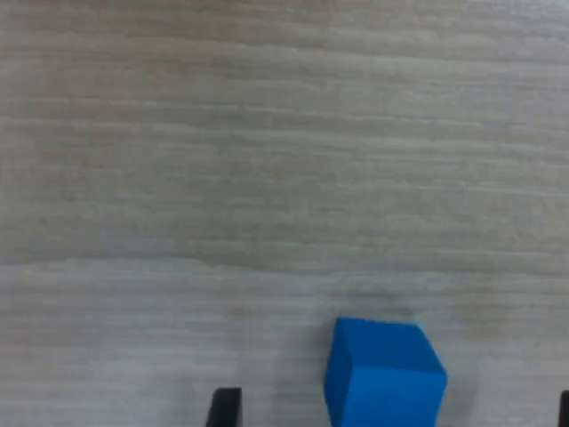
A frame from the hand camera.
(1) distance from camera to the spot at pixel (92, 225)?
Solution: 152 millimeters
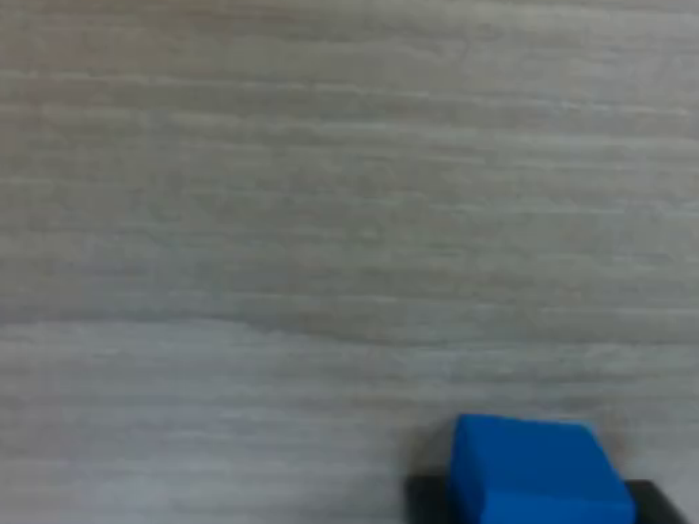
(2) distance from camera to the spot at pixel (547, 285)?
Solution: 151 millimeters
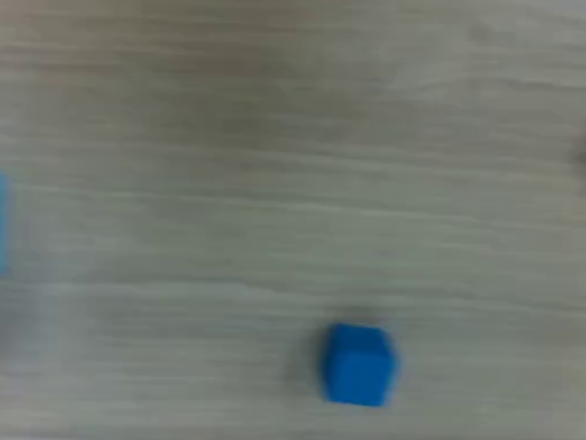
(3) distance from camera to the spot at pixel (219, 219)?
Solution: 291 millimeters
